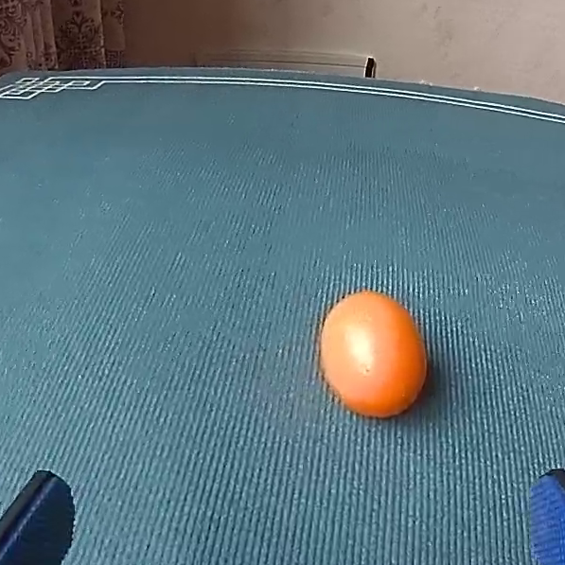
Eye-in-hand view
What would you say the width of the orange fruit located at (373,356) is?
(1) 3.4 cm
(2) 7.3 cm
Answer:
1
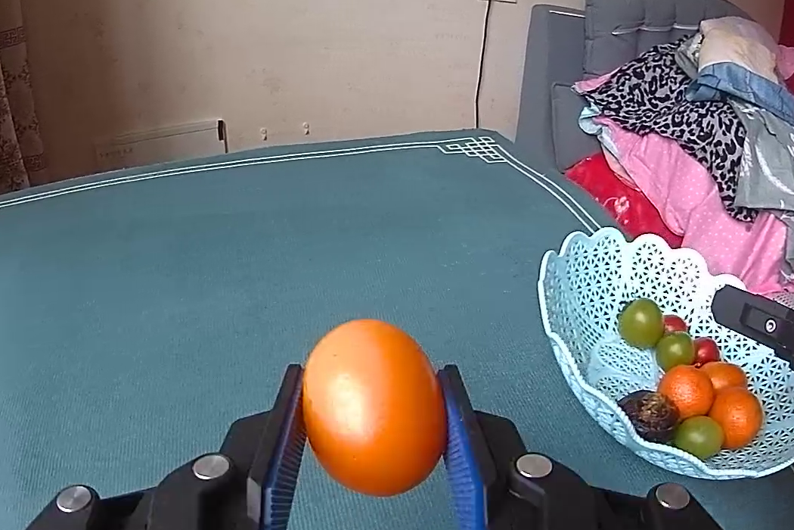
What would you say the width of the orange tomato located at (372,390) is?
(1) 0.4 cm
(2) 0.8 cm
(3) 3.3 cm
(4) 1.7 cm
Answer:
3
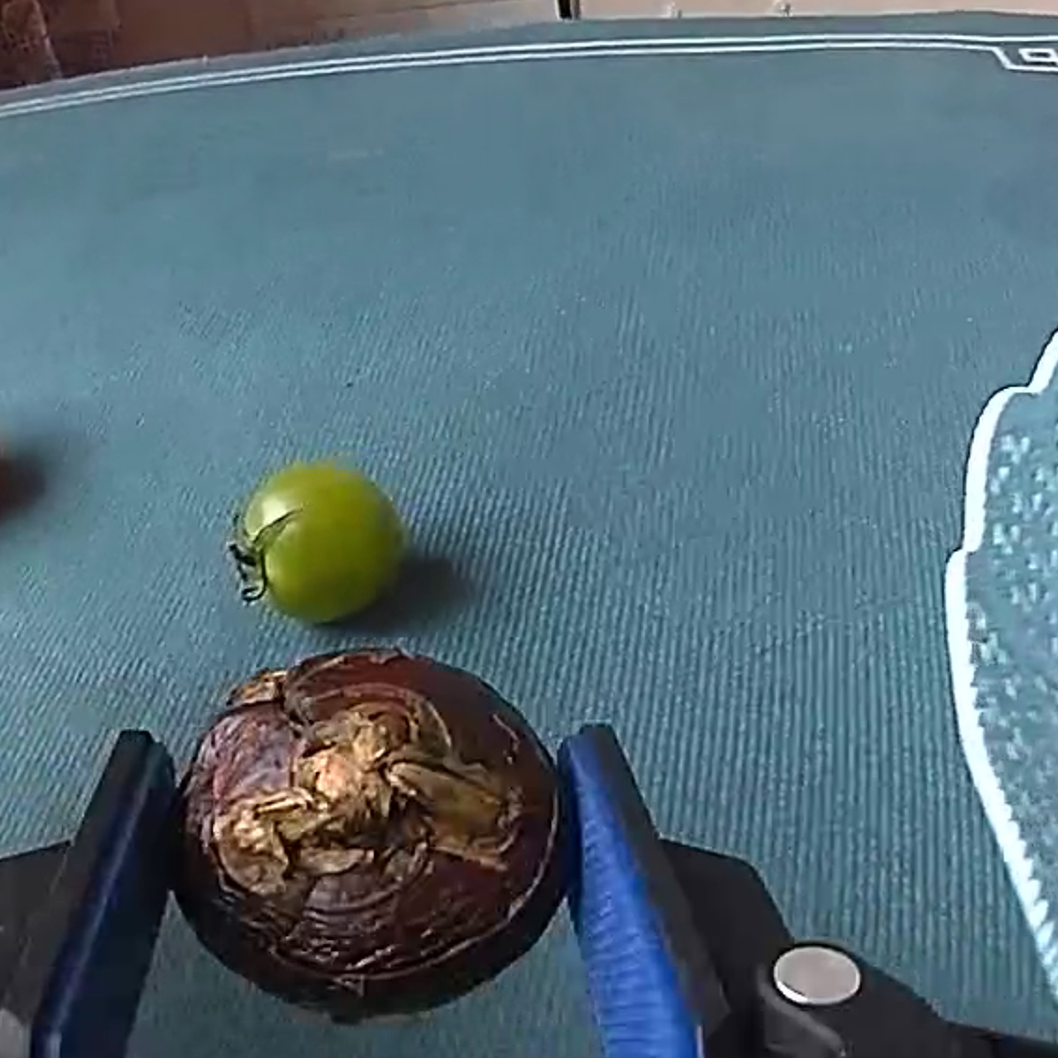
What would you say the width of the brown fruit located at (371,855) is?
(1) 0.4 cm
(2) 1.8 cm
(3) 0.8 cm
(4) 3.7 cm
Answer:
4
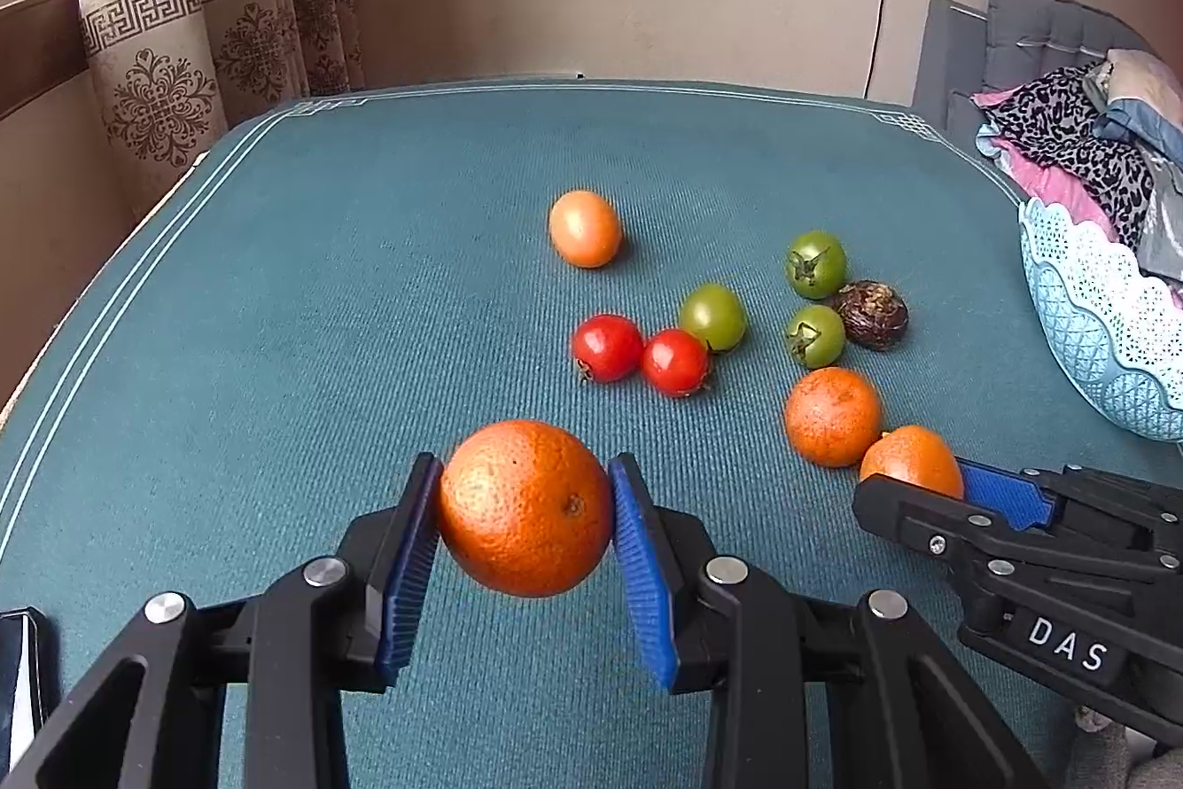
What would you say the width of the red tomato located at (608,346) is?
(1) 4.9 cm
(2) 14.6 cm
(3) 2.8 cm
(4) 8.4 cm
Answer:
3
